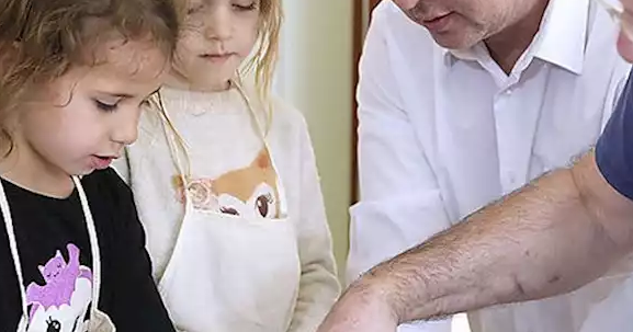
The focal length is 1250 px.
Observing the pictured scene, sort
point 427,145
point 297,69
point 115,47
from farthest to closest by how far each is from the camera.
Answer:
point 297,69, point 427,145, point 115,47

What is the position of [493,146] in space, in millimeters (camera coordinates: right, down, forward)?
(209, -24, 1471)

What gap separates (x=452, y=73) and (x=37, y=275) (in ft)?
1.75

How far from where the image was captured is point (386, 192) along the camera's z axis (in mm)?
1506

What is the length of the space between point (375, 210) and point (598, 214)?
13.2 inches

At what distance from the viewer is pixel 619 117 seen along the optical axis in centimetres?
120

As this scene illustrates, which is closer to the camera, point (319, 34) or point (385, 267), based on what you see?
point (385, 267)

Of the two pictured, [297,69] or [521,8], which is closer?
[521,8]

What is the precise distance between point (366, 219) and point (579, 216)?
0.33m

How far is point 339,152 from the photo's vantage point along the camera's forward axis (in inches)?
117

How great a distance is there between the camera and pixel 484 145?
1475 millimetres

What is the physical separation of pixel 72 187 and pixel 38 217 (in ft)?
0.22

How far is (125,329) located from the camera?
1.36m

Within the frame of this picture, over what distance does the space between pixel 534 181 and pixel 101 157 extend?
445 mm

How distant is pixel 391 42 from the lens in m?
1.54

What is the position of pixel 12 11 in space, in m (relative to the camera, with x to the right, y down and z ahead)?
(-0.30, -0.15, 1.26)

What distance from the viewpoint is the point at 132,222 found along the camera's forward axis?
1379 mm

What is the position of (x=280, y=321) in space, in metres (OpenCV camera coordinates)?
(-0.04, 0.19, 1.51)

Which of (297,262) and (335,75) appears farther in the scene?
(335,75)

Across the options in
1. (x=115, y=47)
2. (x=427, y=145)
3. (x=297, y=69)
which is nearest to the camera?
(x=115, y=47)

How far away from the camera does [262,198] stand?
1503 mm

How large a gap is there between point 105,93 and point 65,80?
4cm

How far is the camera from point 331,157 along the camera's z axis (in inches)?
116
